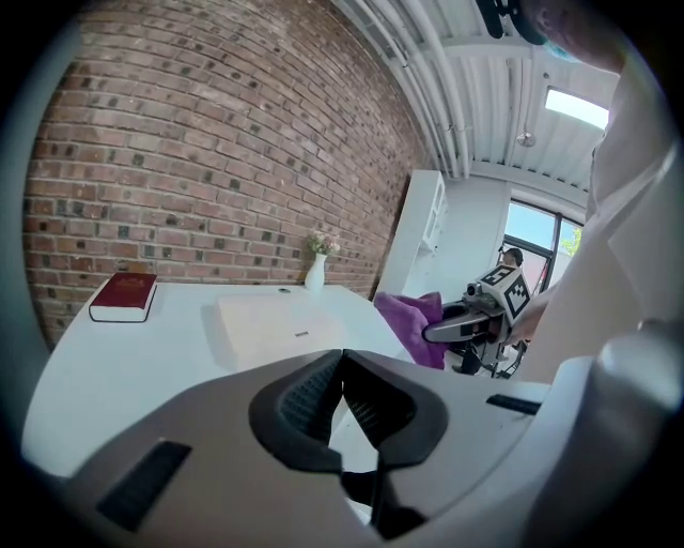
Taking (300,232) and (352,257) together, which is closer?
(300,232)

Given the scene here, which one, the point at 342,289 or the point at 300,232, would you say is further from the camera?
the point at 342,289

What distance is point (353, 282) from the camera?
4.493 feet

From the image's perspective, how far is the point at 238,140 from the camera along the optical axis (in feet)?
1.501

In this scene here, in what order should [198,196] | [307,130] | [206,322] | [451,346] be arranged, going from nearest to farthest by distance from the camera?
[451,346] < [206,322] < [198,196] < [307,130]

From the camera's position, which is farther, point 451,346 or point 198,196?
point 198,196

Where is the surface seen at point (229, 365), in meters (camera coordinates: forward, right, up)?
(0.276, -0.241, -0.198)

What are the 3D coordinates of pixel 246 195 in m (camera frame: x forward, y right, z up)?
(0.569, -0.393, 0.315)

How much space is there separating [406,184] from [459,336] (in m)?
1.729

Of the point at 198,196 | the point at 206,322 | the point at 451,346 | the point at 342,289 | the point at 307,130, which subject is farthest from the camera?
the point at 342,289

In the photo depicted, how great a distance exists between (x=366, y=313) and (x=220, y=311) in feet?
2.120

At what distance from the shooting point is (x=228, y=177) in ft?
1.610

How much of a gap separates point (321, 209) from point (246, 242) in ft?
1.451

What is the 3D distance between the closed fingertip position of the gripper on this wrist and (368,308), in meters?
0.810

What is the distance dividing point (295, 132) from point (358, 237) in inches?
31.57

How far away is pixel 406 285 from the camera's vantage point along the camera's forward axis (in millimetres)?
1496

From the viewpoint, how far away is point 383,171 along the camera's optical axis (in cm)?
116.1

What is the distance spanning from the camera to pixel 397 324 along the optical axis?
0.222 metres

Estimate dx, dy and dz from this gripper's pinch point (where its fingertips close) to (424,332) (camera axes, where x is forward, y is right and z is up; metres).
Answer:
(0.113, 0.117, -0.038)

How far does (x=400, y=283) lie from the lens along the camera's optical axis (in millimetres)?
1487

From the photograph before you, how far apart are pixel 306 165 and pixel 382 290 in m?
1.284

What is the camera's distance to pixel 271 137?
1.772 feet

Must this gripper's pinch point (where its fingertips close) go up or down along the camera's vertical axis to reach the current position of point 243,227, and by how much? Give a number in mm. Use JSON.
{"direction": "up", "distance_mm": 243}

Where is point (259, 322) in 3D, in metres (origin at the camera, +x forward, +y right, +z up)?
(0.373, -0.211, -0.127)

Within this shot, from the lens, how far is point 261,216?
0.649 m

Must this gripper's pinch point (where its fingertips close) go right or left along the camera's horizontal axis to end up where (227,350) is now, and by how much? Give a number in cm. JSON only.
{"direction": "left", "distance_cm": 27.7}

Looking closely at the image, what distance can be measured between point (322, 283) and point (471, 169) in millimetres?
3064
